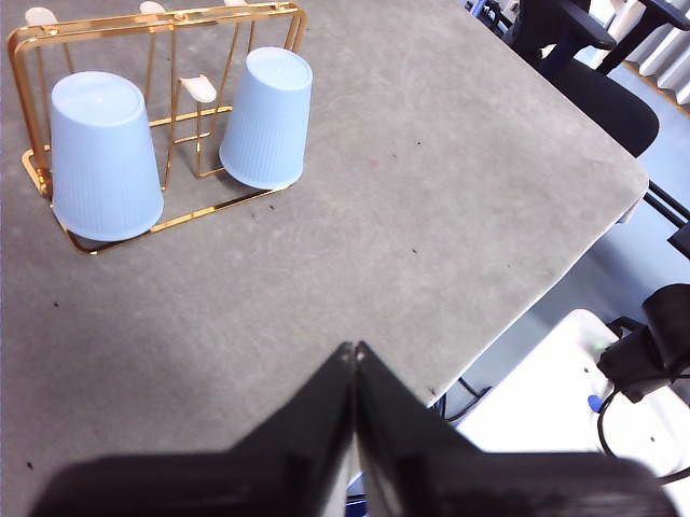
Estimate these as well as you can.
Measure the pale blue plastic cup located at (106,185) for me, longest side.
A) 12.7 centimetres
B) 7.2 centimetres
A
